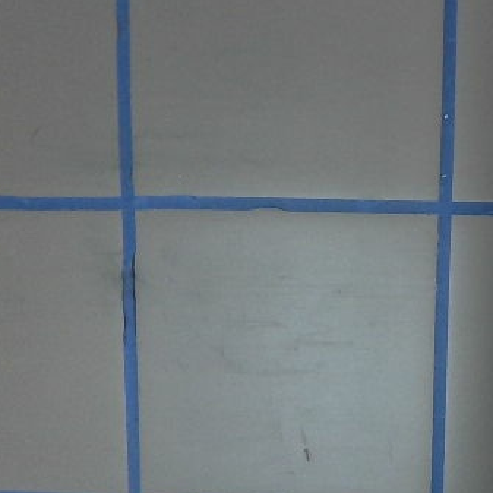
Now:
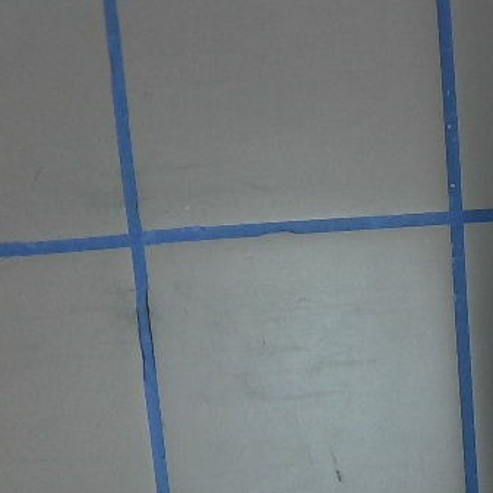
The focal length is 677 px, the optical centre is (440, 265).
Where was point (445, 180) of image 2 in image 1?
[437, 170]
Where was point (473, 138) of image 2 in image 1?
[468, 130]
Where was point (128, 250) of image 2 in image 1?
[118, 213]
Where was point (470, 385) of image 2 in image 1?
[445, 376]
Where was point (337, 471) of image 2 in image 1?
[306, 450]
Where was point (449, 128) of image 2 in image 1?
[446, 118]
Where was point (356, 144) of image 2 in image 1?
[351, 126]
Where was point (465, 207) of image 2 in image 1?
[455, 198]
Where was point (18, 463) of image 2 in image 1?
out of view
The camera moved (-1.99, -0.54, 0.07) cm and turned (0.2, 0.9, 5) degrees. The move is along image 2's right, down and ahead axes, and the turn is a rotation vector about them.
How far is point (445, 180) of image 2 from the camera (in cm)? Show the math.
Match in image 1: (437, 170)
Lens distortion: small
Without the rotation = (437, 170) rotated by (-0.2, -0.9, -5) degrees = (418, 173)
Shift in x = 418 - 445 = -27 px
Pixels from centre = 418 - 440 = -22 px
Depth = (focal length · move right - pixels from centre · move ahead) / shift = (677 · (-1.99) - (-22) · 0.07) / (-27) = (-1347.23 - (-1.54)) / (-27) = -1345.69 / (-27) = 49.8 cm
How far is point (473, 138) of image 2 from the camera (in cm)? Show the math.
Match in image 1: (468, 130)
Lens distortion: small
Without the rotation = (468, 130) rotated by (-0.2, -0.9, -5) degrees = (446, 131)
Shift in x = 446 - 473 = -27 px
Pixels from centre = 446 - 440 = 6 px
Depth = (focal length · move right - pixels from centre · move ahead) / shift = (677 · (-1.99) - 6 · 0.07) / (-27) = (-1347.23 - 0.42) / (-27) = -1347.65 / (-27) = 49.9 cm
